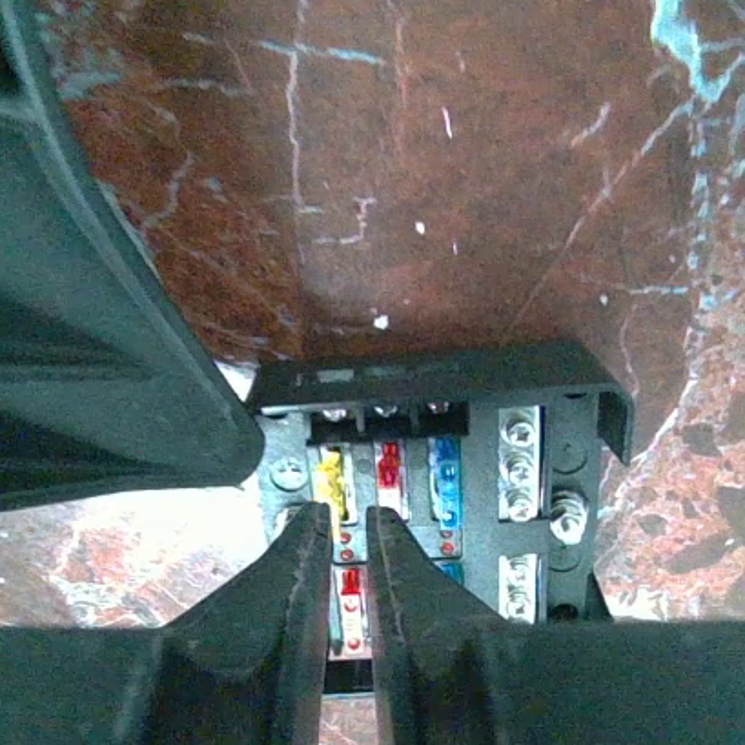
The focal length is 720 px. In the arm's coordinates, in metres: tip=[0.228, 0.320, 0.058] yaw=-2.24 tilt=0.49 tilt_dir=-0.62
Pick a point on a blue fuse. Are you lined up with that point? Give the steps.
Blue fuse: pixel (443, 447)
Going straight down, the gripper lands at: (331, 472)
Gap right in the picture ≈ 0.026 m
Gap up in the picture ≈ 0.008 m
Picture right, in the arm's axes = (cos(yaw), sin(yaw)) = (cos(-2.24), sin(-2.24)) = (-0.620, -0.784)
Picture up, in the arm's axes = (-sin(yaw), cos(yaw)) = (0.784, -0.620)
Move = gap right * picture right + gap up * picture up = 0.026 * (-0.620, -0.784) + 0.008 * (0.784, -0.620) = (-0.010, -0.025) m
Goal = tip + move = (0.228, 0.320) + (-0.010, -0.025) = (0.218, 0.295) m
Length of the move = sqrt((-0.010)^2 + (-0.025)^2) = 0.027 m
Lined up (within 0.02 m)? 0.027 >= 0.02, so no
